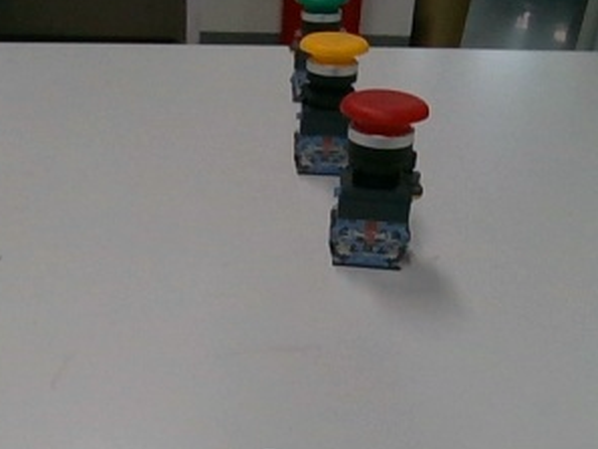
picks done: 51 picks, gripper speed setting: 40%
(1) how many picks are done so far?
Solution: 51 picks are done so far.
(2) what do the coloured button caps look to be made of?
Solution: They look like they're made of plastic.
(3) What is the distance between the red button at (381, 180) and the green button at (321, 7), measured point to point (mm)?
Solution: approx. 259 mm
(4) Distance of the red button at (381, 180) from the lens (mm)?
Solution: approx. 358 mm
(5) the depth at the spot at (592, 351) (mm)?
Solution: approx. 331 mm
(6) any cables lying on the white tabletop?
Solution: No, there are no cables on the tabletop.
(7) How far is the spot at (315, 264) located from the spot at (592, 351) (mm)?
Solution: approx. 123 mm
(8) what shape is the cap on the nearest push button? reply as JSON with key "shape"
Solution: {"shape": "round mushroom"}
